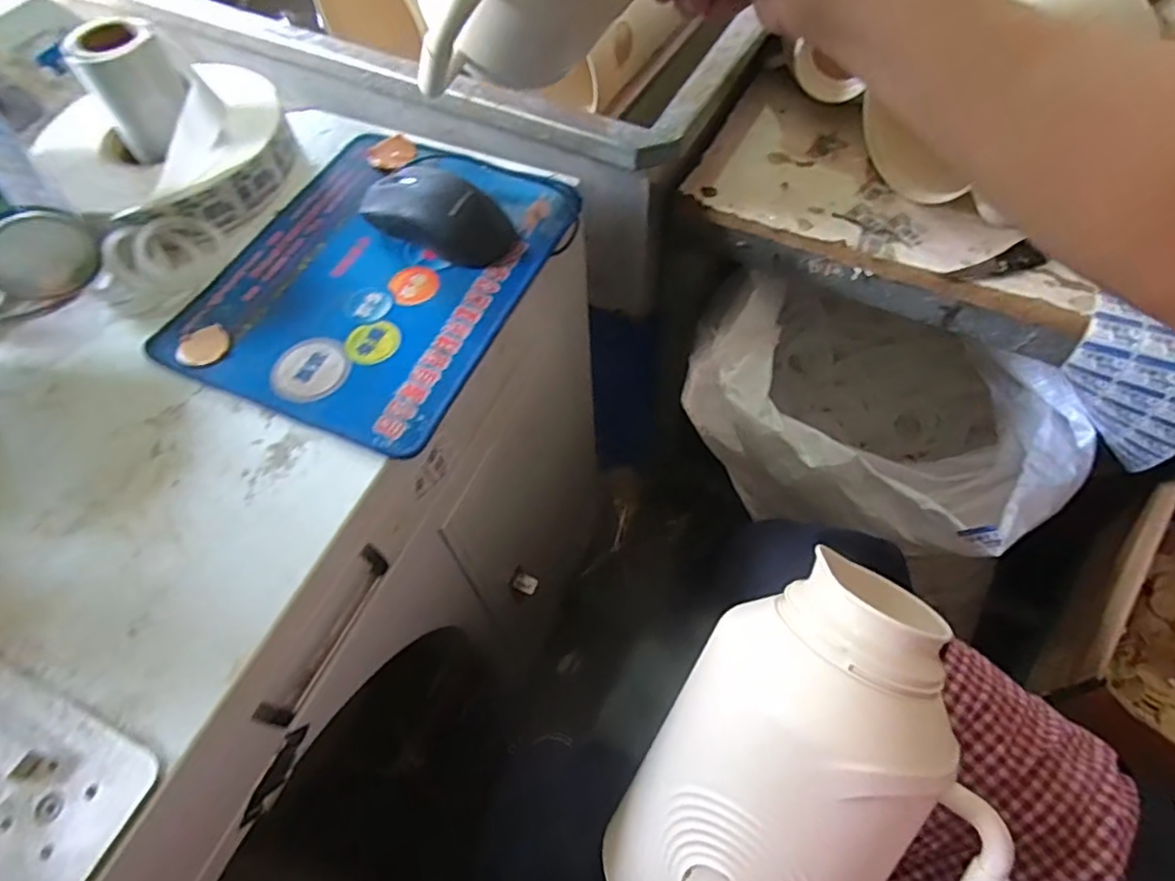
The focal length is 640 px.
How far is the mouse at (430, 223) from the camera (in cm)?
45.7
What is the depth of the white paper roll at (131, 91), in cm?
46.2
